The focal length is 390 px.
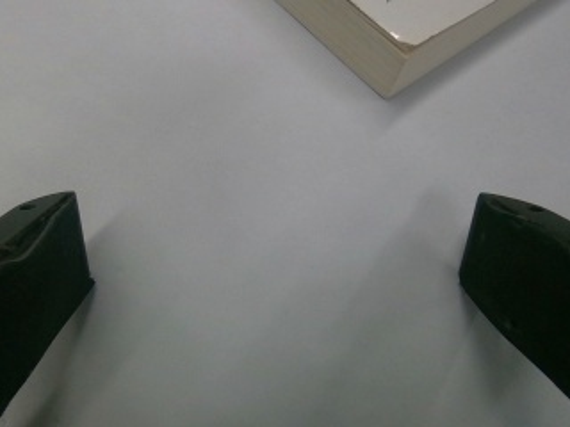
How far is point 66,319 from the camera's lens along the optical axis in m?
0.076

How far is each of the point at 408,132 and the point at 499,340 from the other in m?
0.060

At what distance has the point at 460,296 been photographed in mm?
96

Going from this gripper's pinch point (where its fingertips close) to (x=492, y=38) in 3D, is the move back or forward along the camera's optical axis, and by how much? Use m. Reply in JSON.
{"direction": "forward", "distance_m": 0.020}

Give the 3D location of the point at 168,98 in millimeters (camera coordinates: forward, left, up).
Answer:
(113, 35, 35)

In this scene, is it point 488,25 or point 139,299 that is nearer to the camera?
point 139,299

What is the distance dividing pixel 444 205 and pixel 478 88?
0.044 m

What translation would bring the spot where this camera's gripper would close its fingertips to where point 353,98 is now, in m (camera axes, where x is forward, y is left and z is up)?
(0.006, -0.022, 0.042)

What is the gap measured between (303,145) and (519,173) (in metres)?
0.061

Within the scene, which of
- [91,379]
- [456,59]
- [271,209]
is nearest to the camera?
[91,379]

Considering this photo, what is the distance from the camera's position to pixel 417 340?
94mm

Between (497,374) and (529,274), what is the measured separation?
0.029 m

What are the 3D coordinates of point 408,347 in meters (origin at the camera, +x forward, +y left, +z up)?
(0.093, -0.029, -0.031)

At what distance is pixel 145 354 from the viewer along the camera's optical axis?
0.086 m

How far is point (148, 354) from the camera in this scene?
8.6cm

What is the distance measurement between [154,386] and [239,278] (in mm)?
31

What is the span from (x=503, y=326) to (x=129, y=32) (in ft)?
0.433

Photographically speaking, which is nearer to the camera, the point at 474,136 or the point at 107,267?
the point at 107,267

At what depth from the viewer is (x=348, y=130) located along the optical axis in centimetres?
11.5

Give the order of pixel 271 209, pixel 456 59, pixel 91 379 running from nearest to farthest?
1. pixel 91 379
2. pixel 271 209
3. pixel 456 59

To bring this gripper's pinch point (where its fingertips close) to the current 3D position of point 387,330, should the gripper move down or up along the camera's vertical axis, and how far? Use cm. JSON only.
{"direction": "down", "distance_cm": 2.0}

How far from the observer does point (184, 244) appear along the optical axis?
97mm

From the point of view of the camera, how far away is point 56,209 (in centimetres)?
7.2

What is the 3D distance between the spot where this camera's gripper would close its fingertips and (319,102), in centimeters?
4.3

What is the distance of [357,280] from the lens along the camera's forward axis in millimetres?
98

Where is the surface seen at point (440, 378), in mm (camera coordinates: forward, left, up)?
(91, -35, -38)

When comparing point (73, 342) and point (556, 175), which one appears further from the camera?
point (556, 175)
